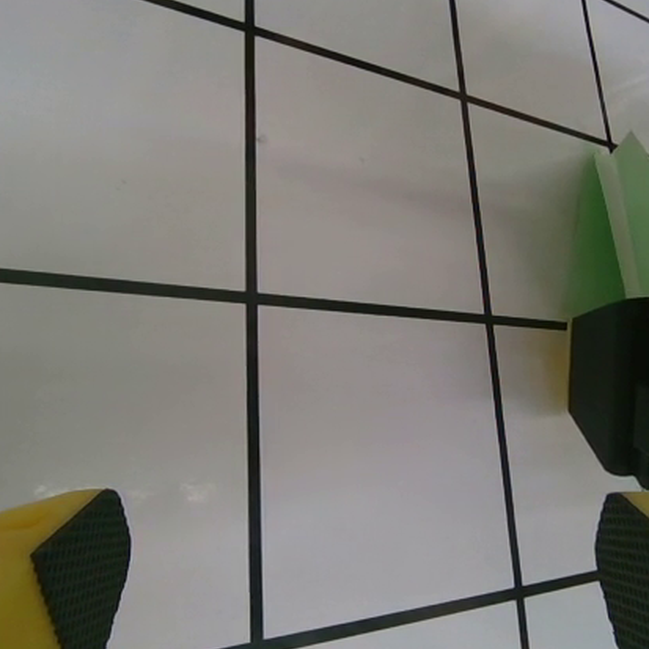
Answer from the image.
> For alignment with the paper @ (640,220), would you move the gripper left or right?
Hmm, right.
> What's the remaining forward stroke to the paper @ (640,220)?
223 mm from the fingertips.
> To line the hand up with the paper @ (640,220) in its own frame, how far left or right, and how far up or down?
It's 139 mm to the right and 31 mm down.
